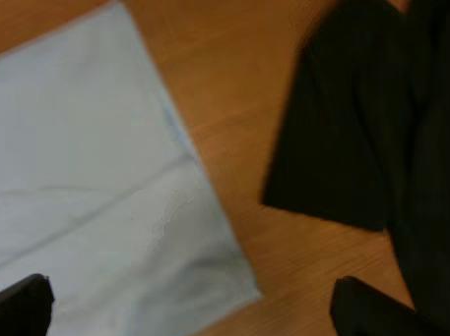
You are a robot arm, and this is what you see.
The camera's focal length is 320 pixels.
Forward distance along the tool axis, fingertips to the dark cloth near (392, 161), in cm? Round it. Return JSON. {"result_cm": 24}
Quick one: lateral offset from the jaws to the dark cloth near (392, 161), in cm? Round it. Return JSON. Use signs: + is right. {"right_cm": 21}
